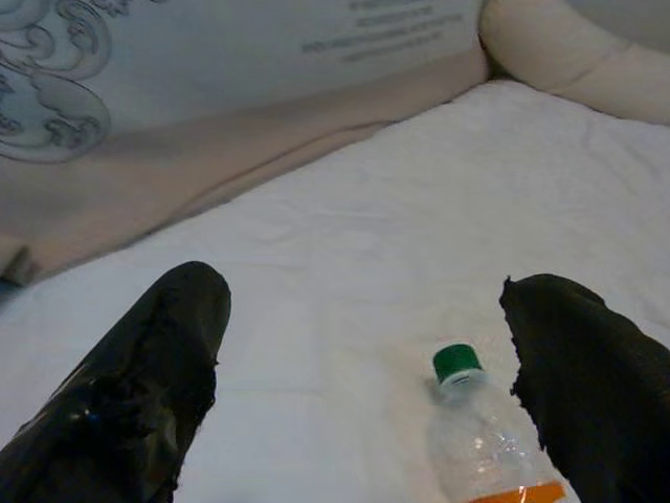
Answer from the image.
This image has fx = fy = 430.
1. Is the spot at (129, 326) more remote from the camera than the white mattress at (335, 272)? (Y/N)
N
